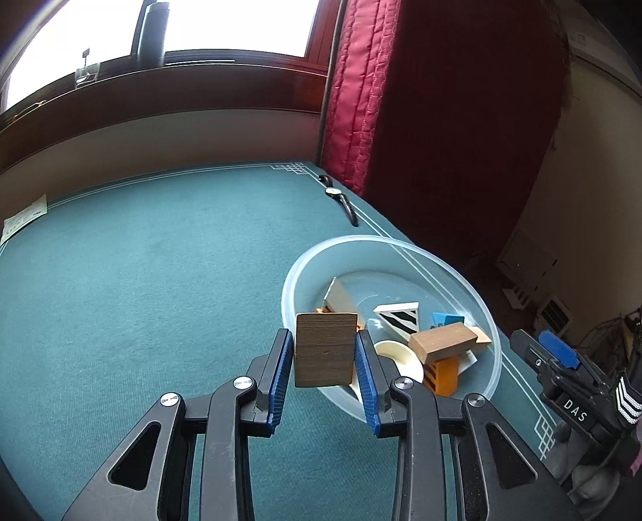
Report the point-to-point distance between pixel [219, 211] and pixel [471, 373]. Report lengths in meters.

Just about 0.385 metres.

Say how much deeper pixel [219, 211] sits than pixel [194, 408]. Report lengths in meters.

0.269 metres more distance.

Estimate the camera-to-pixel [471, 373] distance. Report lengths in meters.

It's 0.202 metres away.

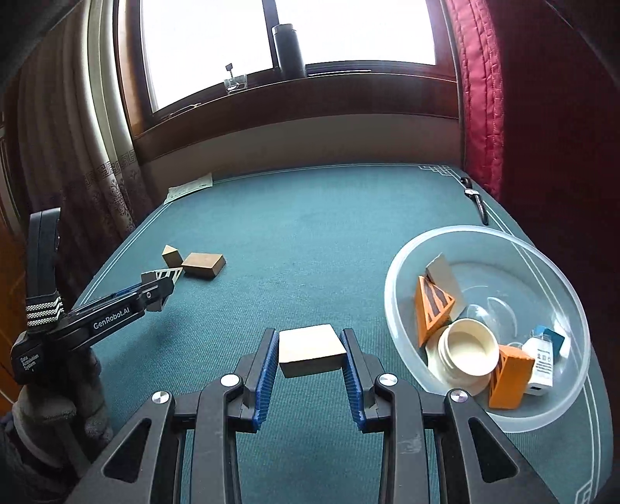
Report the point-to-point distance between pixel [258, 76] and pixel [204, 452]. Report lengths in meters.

Just about 0.787 metres.

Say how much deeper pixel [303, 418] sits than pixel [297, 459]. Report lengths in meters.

0.024 metres more distance.

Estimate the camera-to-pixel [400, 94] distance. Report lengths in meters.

It's 0.449 metres away.

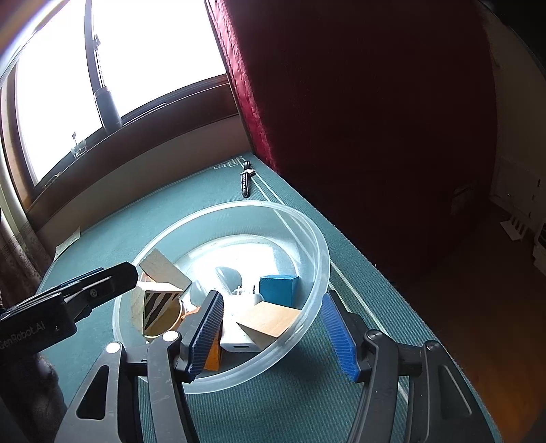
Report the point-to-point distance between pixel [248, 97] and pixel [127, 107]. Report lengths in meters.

Just about 0.553 metres.

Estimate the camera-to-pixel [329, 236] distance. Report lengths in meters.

It's 0.235 metres away.

